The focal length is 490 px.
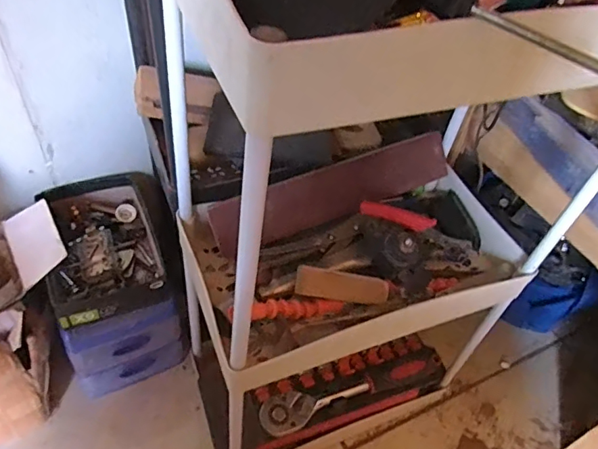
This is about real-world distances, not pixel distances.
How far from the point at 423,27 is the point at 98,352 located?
0.528 m

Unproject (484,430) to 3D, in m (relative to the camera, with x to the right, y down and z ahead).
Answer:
(0.254, 0.281, 0.662)

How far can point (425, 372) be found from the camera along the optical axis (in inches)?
24.15

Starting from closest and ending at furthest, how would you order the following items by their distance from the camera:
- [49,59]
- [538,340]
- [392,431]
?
[49,59] < [392,431] < [538,340]

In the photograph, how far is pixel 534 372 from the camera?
2.384 feet

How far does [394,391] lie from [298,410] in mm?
129

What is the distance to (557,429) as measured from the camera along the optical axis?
2.185ft

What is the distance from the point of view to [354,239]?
1.624ft

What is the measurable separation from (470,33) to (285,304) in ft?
0.930

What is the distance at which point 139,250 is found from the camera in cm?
61.3

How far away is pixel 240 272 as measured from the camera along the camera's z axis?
11.21 inches

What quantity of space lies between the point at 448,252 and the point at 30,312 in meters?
0.453

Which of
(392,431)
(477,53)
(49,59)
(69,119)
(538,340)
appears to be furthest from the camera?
(538,340)

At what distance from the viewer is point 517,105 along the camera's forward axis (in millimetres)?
544

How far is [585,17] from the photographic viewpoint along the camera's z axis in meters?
0.249

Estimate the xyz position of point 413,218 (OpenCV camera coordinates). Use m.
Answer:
(0.116, -0.006, 0.492)

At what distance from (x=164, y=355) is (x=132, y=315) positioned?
10.7 centimetres

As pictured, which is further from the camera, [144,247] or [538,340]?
[538,340]

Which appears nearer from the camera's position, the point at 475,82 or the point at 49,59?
the point at 475,82

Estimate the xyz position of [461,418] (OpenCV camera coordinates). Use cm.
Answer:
(22.5, 26.9, 67.2)

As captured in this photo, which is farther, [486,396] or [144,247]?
[486,396]

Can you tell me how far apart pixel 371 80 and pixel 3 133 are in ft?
1.616

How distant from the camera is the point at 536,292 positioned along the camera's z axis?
73.5 centimetres
